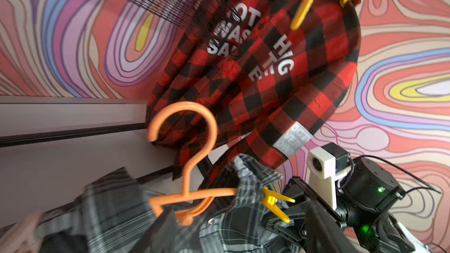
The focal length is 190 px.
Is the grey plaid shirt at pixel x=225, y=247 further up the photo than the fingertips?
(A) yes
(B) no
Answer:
B
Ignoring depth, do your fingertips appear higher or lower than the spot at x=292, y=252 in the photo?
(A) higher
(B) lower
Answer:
A
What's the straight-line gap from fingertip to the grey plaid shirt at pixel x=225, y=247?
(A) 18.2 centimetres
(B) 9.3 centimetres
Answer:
A
